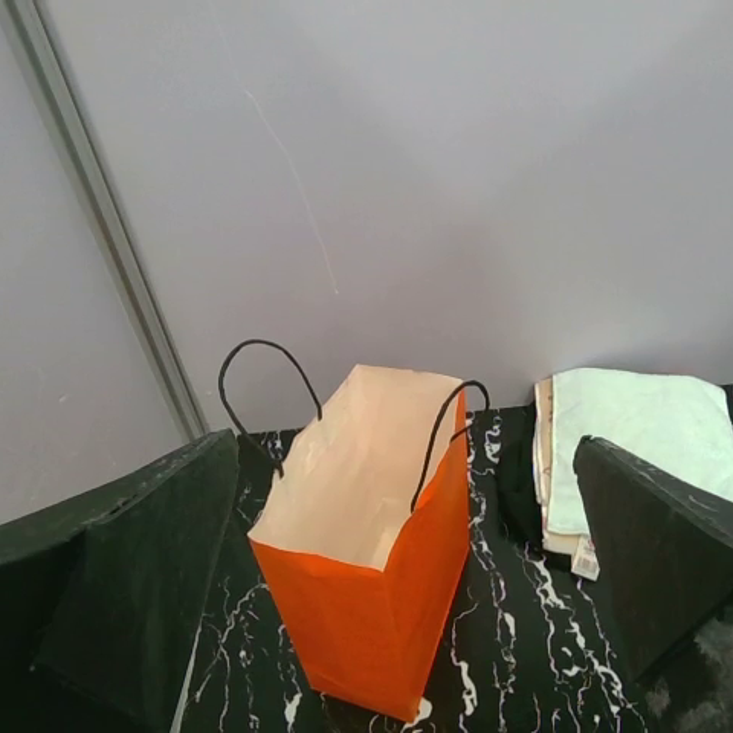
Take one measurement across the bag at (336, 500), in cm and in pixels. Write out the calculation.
Real span ≈ 29.0 cm
Endpoints: (304, 668), (362, 365)
Span in the image = √((362 − 304)² + (668 − 365)²) = 309 px
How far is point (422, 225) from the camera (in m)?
0.703
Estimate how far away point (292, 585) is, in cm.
45.5
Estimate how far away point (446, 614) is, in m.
0.658
